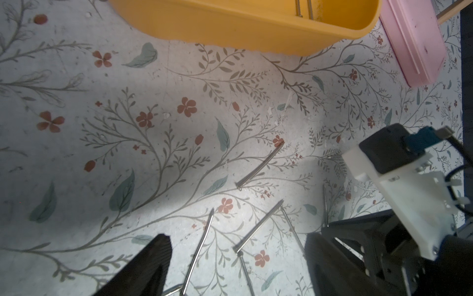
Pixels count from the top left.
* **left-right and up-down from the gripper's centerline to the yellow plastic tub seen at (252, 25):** Right: 1.2 centimetres; up: 10.8 centimetres.
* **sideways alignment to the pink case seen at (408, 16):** Right: 25.2 centimetres.
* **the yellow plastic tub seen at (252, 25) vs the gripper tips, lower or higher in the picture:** Higher.
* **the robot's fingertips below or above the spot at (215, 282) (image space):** Above.
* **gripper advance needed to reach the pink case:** 23.6 centimetres.
